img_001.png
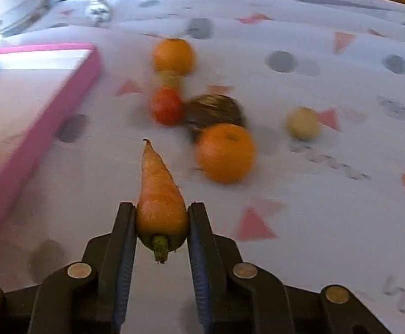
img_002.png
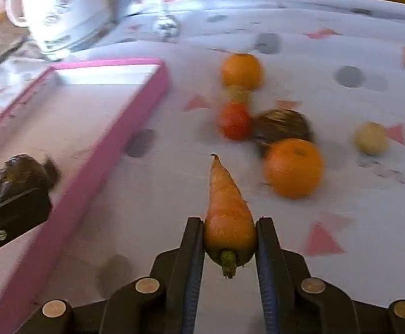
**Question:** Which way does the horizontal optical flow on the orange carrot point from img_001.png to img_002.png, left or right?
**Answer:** Right.

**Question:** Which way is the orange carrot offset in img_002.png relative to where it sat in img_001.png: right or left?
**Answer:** Right.

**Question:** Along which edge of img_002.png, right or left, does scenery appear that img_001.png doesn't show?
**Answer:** Left.

